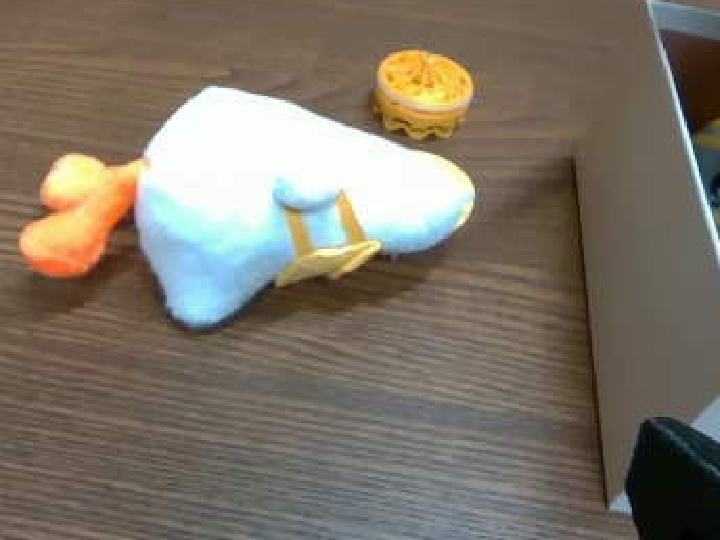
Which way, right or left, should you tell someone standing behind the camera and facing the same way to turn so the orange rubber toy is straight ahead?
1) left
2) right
1)
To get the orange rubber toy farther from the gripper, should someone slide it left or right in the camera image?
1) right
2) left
2)
